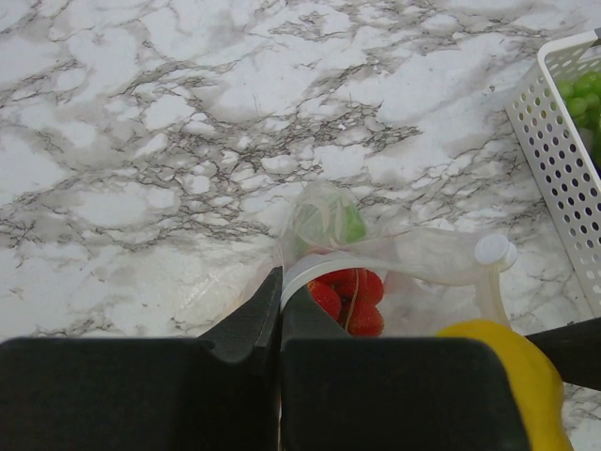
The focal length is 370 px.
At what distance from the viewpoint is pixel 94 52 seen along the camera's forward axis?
440mm

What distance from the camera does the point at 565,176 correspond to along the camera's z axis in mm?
358

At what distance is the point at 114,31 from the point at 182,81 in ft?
0.371

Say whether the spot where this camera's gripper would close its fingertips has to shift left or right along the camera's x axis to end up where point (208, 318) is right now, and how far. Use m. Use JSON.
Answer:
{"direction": "left", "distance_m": 0.092}

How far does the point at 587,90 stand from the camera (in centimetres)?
38.9

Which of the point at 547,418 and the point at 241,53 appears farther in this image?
the point at 241,53

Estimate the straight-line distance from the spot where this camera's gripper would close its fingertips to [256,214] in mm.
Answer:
257

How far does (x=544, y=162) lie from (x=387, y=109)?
175 millimetres

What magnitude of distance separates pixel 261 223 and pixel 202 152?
0.349ft

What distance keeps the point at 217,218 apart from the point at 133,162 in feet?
0.385

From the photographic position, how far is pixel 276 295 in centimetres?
11.1

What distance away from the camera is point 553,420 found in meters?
0.112

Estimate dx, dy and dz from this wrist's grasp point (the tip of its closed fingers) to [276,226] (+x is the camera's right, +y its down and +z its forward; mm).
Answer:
(-22, -22, 248)

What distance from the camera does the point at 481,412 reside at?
0.029 metres

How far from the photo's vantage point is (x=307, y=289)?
118 mm

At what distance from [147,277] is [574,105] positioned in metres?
0.483

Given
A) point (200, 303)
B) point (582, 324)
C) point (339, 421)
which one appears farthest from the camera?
point (200, 303)

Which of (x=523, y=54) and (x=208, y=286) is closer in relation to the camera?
(x=208, y=286)

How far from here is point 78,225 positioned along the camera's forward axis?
39.7cm

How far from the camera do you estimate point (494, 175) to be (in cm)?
40.8

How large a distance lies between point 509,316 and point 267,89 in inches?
14.32

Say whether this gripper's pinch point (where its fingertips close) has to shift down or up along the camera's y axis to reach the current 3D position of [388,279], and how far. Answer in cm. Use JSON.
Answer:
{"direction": "down", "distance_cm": 3.2}

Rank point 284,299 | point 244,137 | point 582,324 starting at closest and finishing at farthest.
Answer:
point 284,299 → point 582,324 → point 244,137

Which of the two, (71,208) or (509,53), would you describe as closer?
(71,208)

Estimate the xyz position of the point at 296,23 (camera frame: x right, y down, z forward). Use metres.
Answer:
(-0.009, -0.252, 0.447)

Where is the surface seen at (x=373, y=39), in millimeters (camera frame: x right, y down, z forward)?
(84, -230, 443)

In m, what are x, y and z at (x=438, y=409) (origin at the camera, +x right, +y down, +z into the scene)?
(0.011, 0.014, 0.029)
